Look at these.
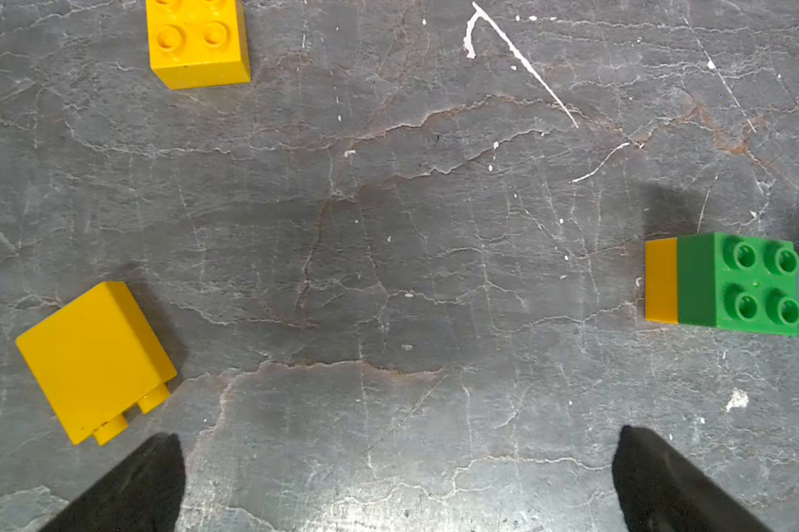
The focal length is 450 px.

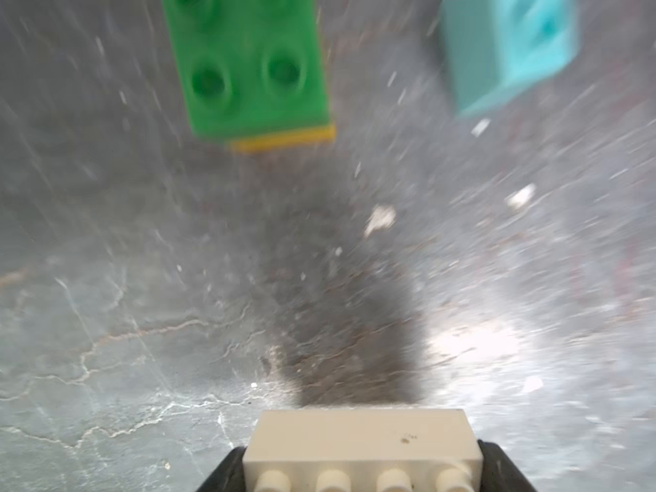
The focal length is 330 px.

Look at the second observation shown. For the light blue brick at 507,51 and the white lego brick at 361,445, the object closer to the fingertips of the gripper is the white lego brick.
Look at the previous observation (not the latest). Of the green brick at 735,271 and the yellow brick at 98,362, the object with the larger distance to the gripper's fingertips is the green brick.
